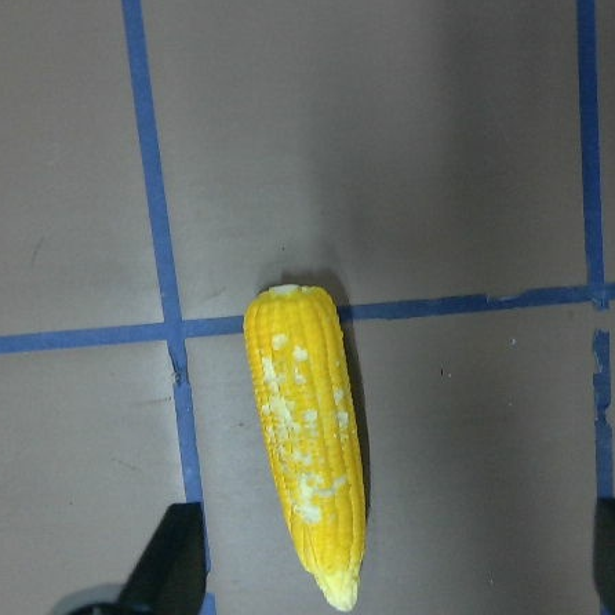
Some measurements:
The corn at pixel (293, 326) lies roughly six inches from the fingertips.
